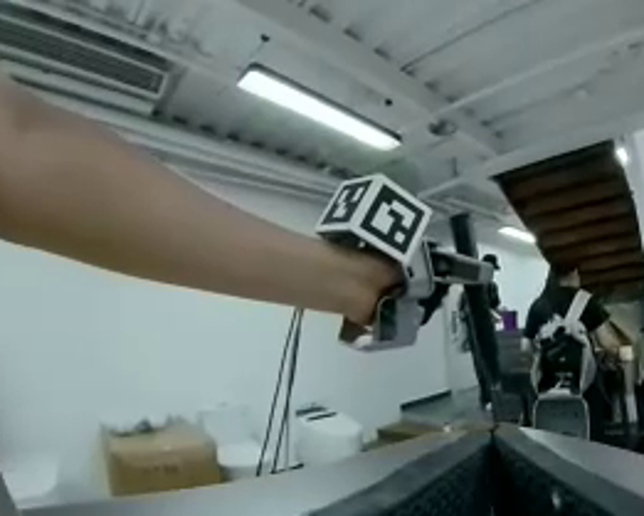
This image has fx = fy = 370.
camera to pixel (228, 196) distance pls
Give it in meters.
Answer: 3.392 m
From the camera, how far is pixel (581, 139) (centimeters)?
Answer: 237.8 cm
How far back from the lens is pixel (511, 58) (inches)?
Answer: 80.0 in
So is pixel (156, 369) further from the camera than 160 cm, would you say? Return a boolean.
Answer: true
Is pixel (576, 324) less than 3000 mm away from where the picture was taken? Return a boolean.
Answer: true
